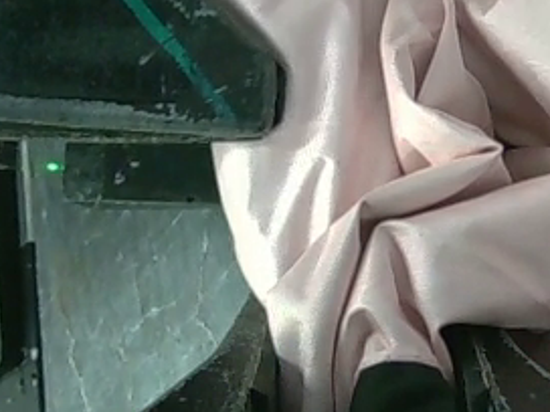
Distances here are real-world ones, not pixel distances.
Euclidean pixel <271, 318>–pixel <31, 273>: 10 in
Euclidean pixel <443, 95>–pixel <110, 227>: 8 in
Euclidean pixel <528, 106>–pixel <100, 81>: 3 in
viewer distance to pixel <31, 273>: 14 in
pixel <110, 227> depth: 12 in
